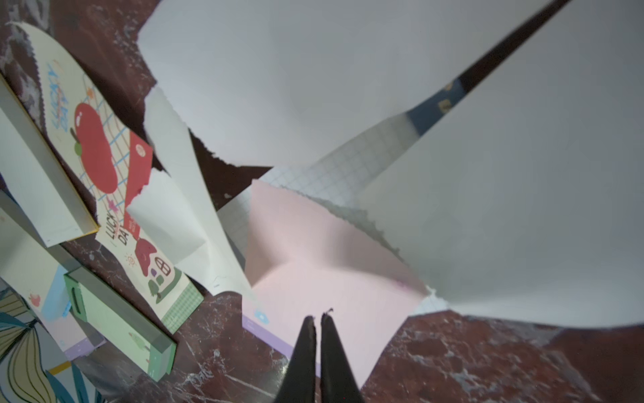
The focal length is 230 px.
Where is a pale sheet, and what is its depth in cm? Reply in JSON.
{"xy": [511, 216], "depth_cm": 7.7}
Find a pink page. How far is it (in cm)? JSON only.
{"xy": [316, 265], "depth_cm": 11.7}
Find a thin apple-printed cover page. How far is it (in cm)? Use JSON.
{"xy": [106, 154], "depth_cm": 15.6}
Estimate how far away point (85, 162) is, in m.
0.175
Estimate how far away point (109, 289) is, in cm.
26.5
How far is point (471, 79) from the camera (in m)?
0.073
